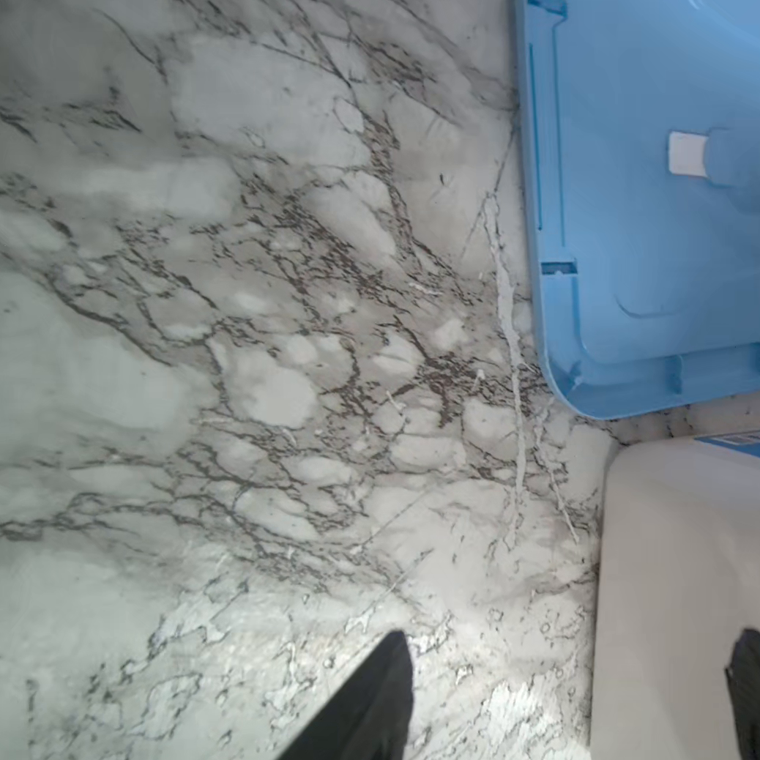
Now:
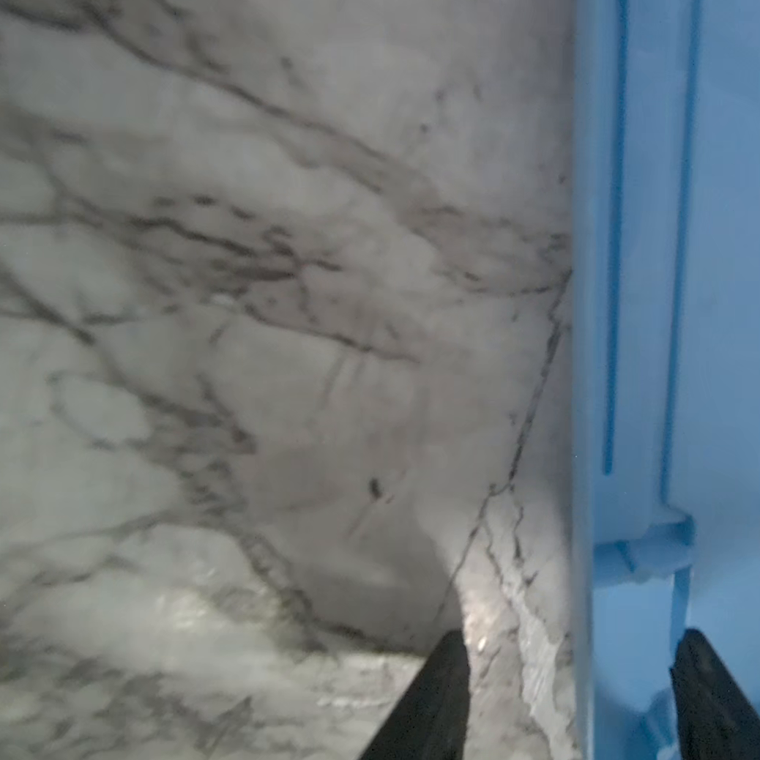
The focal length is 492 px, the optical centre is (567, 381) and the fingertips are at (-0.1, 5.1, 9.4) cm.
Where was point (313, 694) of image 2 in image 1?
[408, 278]
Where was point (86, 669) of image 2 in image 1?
[321, 232]
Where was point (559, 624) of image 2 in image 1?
[515, 277]
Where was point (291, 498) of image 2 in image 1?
[409, 174]
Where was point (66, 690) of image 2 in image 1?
[312, 240]
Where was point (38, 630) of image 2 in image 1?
[308, 206]
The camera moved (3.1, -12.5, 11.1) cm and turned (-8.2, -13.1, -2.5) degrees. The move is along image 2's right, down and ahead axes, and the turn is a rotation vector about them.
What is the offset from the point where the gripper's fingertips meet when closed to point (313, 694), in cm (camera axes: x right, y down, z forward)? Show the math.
In image 1: (408, 278)
Lens distortion: small
Corrected for the turn = (408, 278) rotated by (8.2, 13.1, 2.5) degrees = (528, 204)
Shift in y = 204 - 694 = -490 px
Pixels from centre = 204 - 381 = -177 px
Depth = (focal length * move down - pixels from centre * move ahead) / shift = (492 * (-12.5) - (-177) * 11.1) / (-490) = (-6150 - (-1964.7)) / (-490) = -4185.3 / (-490) = 8.5 cm
Right of the camera: about -4.5 cm
Down from the camera: about 5.1 cm
Offset = (right, down, depth) - fingertips = (-4.5, 5.1, 8.5) - (-0.1, 5.1, 9.4) = (-4.4, 0.0, -0.9) cm
Would closing now pinch that exact spot? maybe
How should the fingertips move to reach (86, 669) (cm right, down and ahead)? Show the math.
In image 1: (321, 232)
Lens distortion: small, but non-square pixels can throw off triangulation
Depth: about 7.8 cm
Right of the camera: about -7.8 cm
Down from the camera: about 4.3 cm
Offset = (right, down, depth) - fingertips = (-7.8, 4.3, 7.8) - (-0.1, 5.1, 9.4) = (-7.7, -0.8, -1.6) cm
Would closing now pinch that exact spot? no
